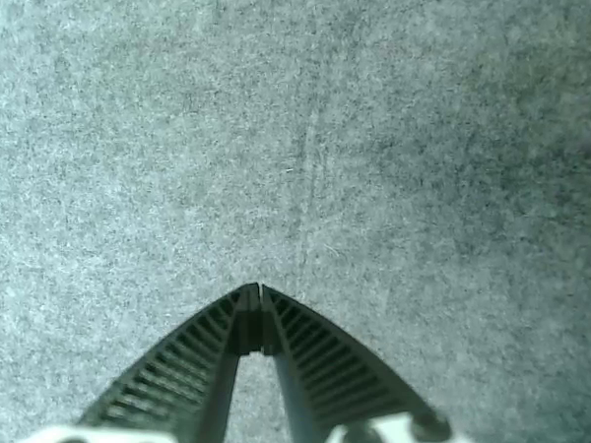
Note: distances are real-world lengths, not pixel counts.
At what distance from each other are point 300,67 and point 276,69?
1.3 centimetres

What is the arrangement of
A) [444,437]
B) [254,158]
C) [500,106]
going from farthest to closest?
[254,158], [500,106], [444,437]

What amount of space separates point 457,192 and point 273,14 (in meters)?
0.133

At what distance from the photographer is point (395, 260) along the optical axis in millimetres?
228

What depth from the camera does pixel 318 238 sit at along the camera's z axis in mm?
236

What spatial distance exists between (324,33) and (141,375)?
19.4cm

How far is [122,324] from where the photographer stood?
0.262m

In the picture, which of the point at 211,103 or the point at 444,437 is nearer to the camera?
the point at 444,437

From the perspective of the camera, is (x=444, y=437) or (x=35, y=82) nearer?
(x=444, y=437)

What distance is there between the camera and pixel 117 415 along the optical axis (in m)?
0.081

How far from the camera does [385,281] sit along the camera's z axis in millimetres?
230

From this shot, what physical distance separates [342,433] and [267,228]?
0.170m

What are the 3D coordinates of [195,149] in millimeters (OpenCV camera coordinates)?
(-56, -41, 249)

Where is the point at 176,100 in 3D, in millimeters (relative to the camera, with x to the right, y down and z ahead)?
(-67, -68, 250)

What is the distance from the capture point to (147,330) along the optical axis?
0.850ft

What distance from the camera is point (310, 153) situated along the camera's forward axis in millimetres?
235

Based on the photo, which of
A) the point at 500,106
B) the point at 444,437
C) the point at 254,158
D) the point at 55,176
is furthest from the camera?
the point at 55,176

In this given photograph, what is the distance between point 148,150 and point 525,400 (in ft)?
0.774

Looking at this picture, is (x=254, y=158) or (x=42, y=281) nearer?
(x=254, y=158)

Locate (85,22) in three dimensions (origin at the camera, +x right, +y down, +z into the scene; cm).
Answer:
(-12.4, -11.7, 25.9)

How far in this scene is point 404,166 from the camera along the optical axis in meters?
0.226

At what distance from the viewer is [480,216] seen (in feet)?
0.721

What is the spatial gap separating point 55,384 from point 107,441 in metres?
0.242
